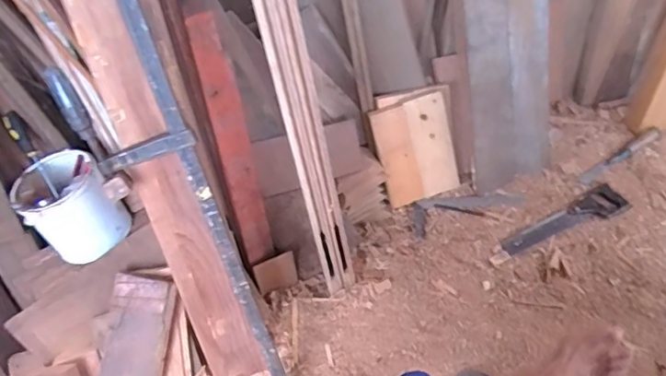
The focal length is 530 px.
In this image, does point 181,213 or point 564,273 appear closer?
point 181,213

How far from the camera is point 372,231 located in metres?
1.45

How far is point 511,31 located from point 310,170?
61.5cm

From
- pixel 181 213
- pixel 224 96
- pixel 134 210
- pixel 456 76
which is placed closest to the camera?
pixel 181 213

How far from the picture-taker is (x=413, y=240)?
1.40 metres

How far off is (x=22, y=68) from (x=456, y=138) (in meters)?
1.06

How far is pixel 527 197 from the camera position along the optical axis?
55.93 inches

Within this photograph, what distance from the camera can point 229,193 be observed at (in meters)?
1.20

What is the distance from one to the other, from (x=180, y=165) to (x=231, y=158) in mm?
282

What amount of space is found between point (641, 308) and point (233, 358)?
0.95 m

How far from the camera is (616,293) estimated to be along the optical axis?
1255 millimetres

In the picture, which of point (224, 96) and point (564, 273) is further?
point (564, 273)

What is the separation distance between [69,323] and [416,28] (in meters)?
1.14

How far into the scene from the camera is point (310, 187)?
1.15m

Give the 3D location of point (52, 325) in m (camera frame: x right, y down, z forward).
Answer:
(-0.622, 0.305, 1.179)

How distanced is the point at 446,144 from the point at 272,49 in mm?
645

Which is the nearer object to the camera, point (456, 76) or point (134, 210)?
point (134, 210)

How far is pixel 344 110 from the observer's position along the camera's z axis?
4.741 feet

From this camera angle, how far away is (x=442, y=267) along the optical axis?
1337 mm

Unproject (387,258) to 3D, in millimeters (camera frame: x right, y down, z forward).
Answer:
(142, 183, 1381)

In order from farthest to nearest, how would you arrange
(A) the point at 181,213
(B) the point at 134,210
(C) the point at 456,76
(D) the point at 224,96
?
(C) the point at 456,76 > (B) the point at 134,210 > (D) the point at 224,96 > (A) the point at 181,213

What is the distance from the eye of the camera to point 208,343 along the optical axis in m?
1.15

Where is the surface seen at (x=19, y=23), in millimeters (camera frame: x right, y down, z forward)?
(-640, -336, 1084)
